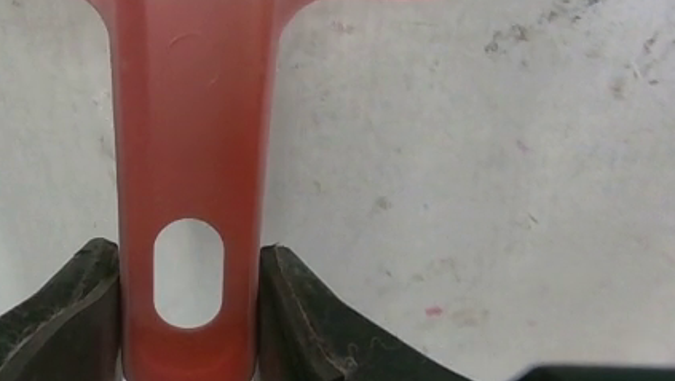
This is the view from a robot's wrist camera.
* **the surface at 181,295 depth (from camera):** 21.9 cm
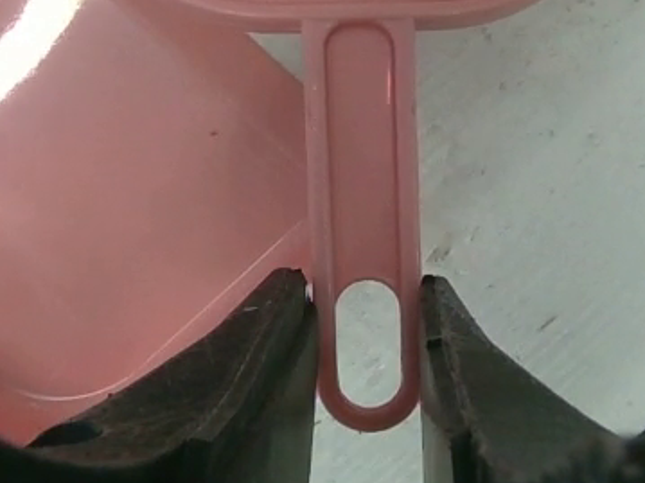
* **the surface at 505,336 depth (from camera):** 23.7 cm
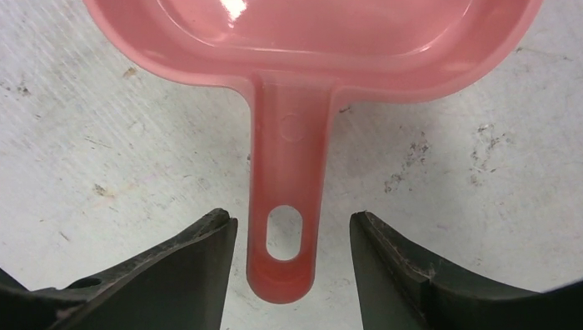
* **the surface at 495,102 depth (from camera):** 14.4 cm
